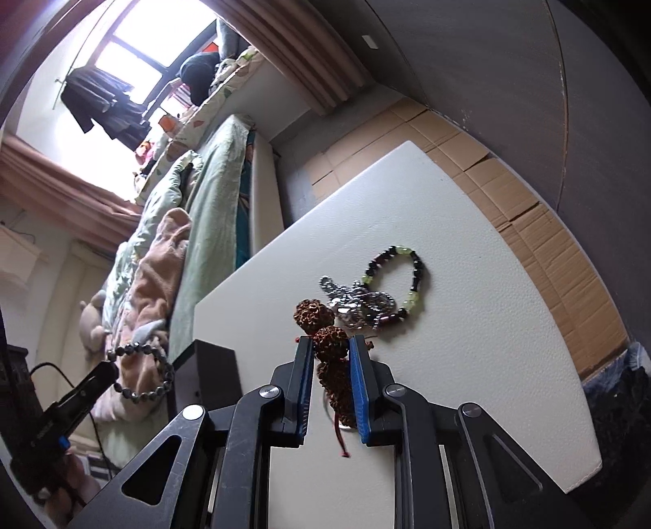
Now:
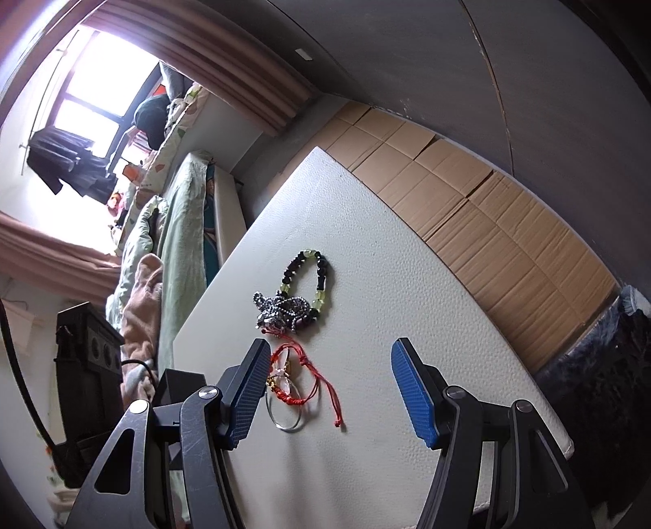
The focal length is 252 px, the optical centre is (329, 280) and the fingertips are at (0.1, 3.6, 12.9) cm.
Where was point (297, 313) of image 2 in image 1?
[382, 309]
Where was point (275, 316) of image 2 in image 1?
[356, 308]
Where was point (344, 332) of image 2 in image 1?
[435, 338]
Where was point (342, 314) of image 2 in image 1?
[436, 320]
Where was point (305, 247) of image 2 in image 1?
[395, 242]
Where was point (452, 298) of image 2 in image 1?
[544, 327]
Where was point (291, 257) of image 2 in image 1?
[377, 249]
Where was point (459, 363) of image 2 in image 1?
[540, 385]
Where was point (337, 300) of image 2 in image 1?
[431, 305]
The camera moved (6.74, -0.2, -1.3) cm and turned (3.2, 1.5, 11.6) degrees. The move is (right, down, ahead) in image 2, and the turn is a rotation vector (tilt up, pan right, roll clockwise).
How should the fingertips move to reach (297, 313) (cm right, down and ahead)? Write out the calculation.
Same point in image 1: (382, 309)
Lens distortion: small
Corrected for the turn = (382, 309) rotated by (-3.2, -1.5, -11.6) degrees = (382, 312)
Shift in x = 382 - 297 = 85 px
Pixels from centre = 382 - 329 = 53 px
Depth = (focal length * move right - pixels from centre * move ahead) / shift = (252 * 6.74 - 53 * (-1.3)) / 85 = (1698.48 - (-68.9)) / 85 = 1767.38 / 85 = 20.8 cm
Right of the camera = (x - centre x) * depth / focal length = (297 - 329) * 20.8 / 252 = -2.6 cm
Down from the camera = (y - centre y) * depth / focal length = (313 - 280) * 20.8 / 252 = 2.7 cm
From the fingertips = (right, down, depth) - fingertips = (-2.6, 2.7, 20.8) - (0.1, 3.6, 12.9) = (-2.7, -0.9, 7.9) cm
If I closed now, would that point be between the fingertips? no
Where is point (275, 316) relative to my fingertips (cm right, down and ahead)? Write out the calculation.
Same point in image 1: (356, 308)
Lens distortion: small
Corrected for the turn = (356, 308) rotated by (-3.2, -1.5, -11.6) degrees = (356, 317)
Shift in x = 356 - 275 = 81 px
Pixels from centre = 356 - 329 = 27 px
Depth = (focal length * move right - pixels from centre * move ahead) / shift = (252 * 6.74 - 27 * (-1.3)) / 81 = (1698.48 - (-35.1)) / 81 = 1733.58 / 81 = 21.4 cm
Right of the camera: about -4.7 cm
Down from the camera: about 3.2 cm
From the fingertips = (right, down, depth) - fingertips = (-4.7, 3.2, 21.4) - (0.1, 3.6, 12.9) = (-4.8, -0.4, 8.5) cm
If I closed now, would that point be between the fingertips? no
